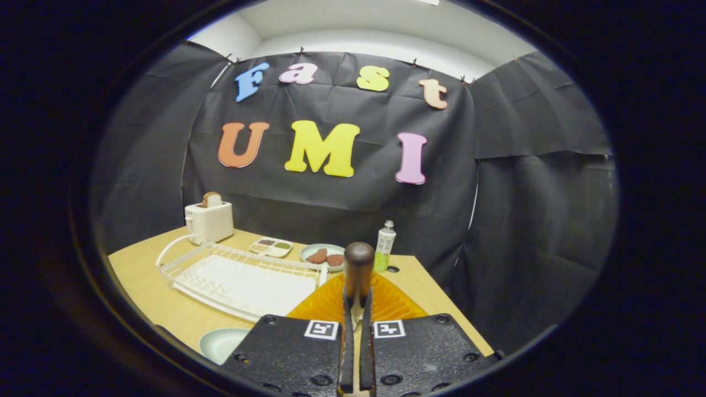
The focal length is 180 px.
How much is the distance from the white toaster seen at column 209, row 221 to the small divided dish seen at column 270, row 246 in meters? Tell me briefly.
Answer:
They're about 0.279 m apart.
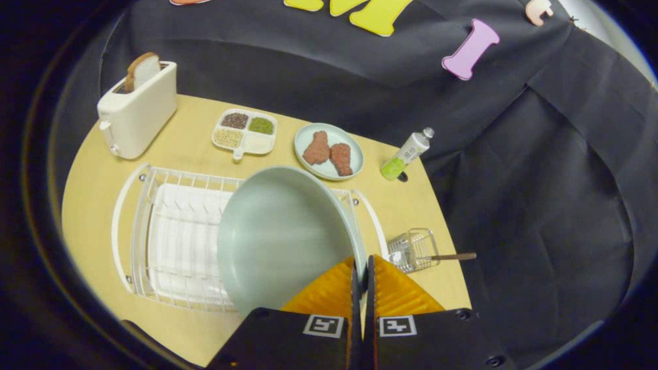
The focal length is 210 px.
How much is the distance from pixel column 454, row 201 to the basket seen at column 413, row 249 in meters? Tell me briefly.
Answer:
They're about 0.762 m apart.
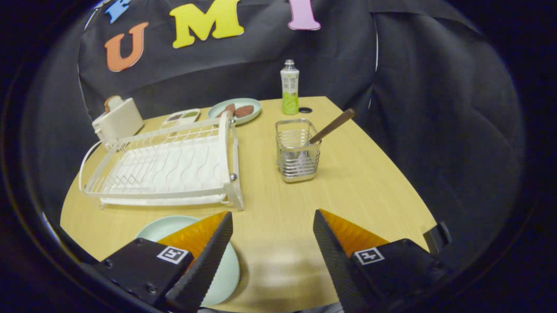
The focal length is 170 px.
How much is the distance from the pale green plate seen at column 166, row 228 to the brown-handled spoon seen at column 333, row 126 in meters? Tell me briefly.
Answer:
They're about 0.354 m apart.
